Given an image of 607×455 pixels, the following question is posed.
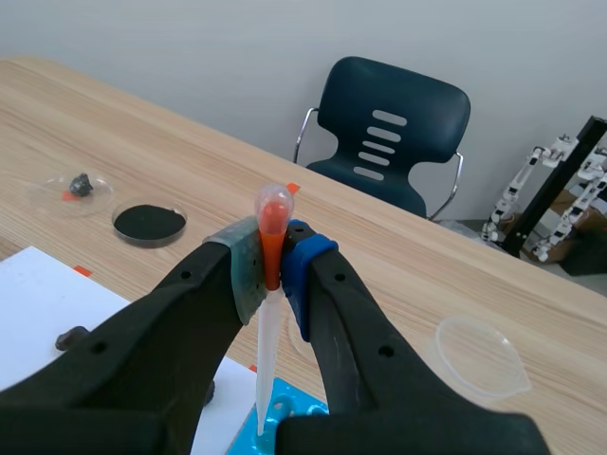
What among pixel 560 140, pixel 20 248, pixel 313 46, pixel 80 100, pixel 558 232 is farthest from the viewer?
pixel 558 232

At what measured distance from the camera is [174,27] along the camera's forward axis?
3.411 ft

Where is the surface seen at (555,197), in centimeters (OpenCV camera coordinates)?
(107.0, -12.1, 159.5)

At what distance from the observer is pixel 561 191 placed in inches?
62.05

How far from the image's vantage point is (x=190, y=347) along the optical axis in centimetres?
8.0

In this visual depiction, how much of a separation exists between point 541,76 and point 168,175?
57.57 inches

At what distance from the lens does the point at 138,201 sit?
50.1 cm

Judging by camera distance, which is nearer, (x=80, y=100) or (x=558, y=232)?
(x=80, y=100)

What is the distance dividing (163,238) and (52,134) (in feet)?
0.999

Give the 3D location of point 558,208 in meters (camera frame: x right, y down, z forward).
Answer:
(1.146, -0.080, 1.688)

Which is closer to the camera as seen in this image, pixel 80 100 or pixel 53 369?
pixel 53 369

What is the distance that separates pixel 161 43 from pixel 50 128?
0.601m

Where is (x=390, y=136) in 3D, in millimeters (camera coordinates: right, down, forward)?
(262, -289, 1196)

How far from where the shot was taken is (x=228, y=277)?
89 millimetres

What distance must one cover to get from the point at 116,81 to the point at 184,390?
125.8 centimetres

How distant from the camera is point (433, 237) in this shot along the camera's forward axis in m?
0.589

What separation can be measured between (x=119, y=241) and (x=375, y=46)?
1.064 metres

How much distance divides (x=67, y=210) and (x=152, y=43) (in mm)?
796

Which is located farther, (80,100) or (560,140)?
(560,140)

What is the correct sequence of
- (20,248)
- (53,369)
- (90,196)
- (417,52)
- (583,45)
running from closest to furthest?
1. (53,369)
2. (20,248)
3. (90,196)
4. (417,52)
5. (583,45)

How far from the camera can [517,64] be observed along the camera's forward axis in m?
1.345

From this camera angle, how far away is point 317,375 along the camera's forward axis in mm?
363

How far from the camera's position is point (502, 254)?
23.26 inches
